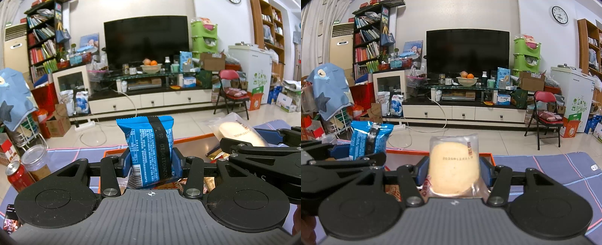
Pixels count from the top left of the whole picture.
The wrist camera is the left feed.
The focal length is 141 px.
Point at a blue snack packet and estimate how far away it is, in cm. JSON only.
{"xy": [148, 149], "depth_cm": 13.5}
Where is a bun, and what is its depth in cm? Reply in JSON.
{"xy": [237, 132], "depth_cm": 16.9}
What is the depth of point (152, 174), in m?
0.13
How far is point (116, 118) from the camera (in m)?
1.53
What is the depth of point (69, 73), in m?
1.34
